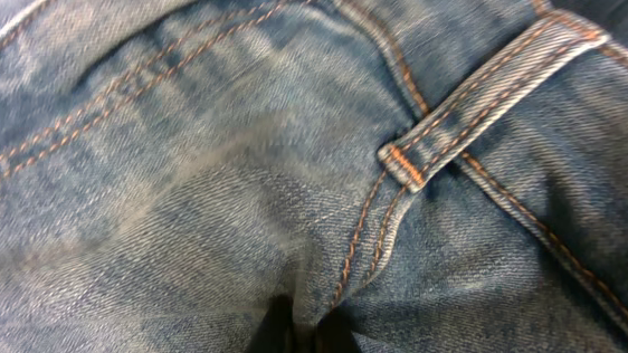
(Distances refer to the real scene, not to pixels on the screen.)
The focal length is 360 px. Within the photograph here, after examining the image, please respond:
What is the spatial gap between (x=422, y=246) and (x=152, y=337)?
0.237ft

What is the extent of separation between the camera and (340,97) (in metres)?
0.09

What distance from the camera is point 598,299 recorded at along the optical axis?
8.5 centimetres

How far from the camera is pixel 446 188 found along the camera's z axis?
0.304 feet

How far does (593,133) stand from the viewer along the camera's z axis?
85mm

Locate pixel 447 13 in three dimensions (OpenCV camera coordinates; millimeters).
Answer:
(34, -42, 95)

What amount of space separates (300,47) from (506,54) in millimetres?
51

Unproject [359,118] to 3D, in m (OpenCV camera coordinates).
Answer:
(0.011, -0.015, 0.093)

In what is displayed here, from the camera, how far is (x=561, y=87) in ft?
0.29

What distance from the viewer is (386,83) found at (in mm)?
95

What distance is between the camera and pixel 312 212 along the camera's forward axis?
0.284 feet

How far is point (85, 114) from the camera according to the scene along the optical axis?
0.09 meters

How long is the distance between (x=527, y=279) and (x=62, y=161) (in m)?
0.12

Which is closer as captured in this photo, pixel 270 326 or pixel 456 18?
pixel 270 326

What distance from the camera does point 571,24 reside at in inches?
3.42

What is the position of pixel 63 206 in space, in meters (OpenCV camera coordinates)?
(-0.063, 0.007, 0.088)

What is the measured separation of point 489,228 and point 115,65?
10.3 cm

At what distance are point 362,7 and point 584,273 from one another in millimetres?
86
